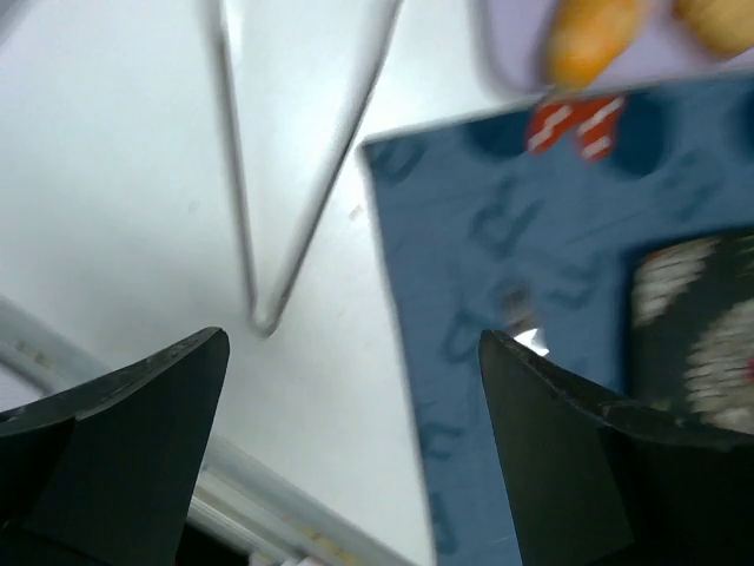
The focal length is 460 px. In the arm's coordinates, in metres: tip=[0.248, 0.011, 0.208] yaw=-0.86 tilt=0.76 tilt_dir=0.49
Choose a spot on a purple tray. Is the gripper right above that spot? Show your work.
Purple tray: pixel (666, 53)
Spot straight below the gripper: (309, 270)
Offset right in the image ≈ 0.287 m
Offset up in the image ≈ 0.170 m
Image right, in the arm's axes = (cos(yaw), sin(yaw)) = (cos(-0.86), sin(-0.86)) = (0.652, -0.758)
Image up, in the arm's axes = (-sin(yaw), cos(yaw)) = (0.758, 0.652)
Move = offset right × image right + offset up × image up = 0.287 × (0.652, -0.758) + 0.170 × (0.758, 0.652) = (0.316, -0.107) m
New position = tip + move = (0.248, 0.011) + (0.316, -0.107) = (0.564, -0.096) m
Distance to move = √(0.316² + (-0.107)²) = 0.334 m
Lined up (within 0.02 m)? 0.334 ≥ 0.02, so no
